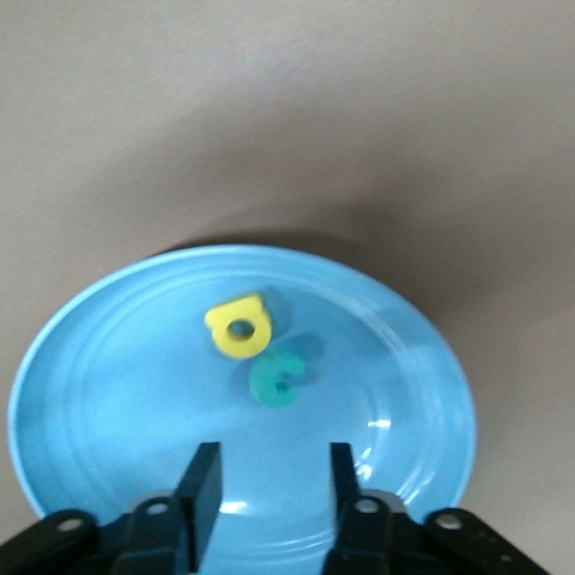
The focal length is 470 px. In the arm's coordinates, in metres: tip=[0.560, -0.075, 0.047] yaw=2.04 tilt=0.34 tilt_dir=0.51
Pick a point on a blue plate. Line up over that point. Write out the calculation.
Blue plate: pixel (84, 395)
Going straight down, the gripper lands at: (277, 401)
Error right in the picture ≈ -0.083 m
Error up in the picture ≈ 0.003 m
Picture right, in the arm's axes = (cos(yaw), sin(yaw)) = (cos(2.04), sin(2.04)) = (-0.452, 0.892)
Picture up, in the arm's axes = (-sin(yaw), cos(yaw)) = (-0.892, -0.452)
Move = error right · picture right + error up · picture up = -0.083 · (-0.452, 0.892) + 0.003 · (-0.892, -0.452) = (0.035, -0.075) m
Target = tip + move = (0.560, -0.075) + (0.035, -0.075) = (0.595, -0.150) m
Distance to move = √(0.035² + (-0.075)²) = 0.083 m
Already lined up (within 0.02 m)? 0.083 ≥ 0.02, so no
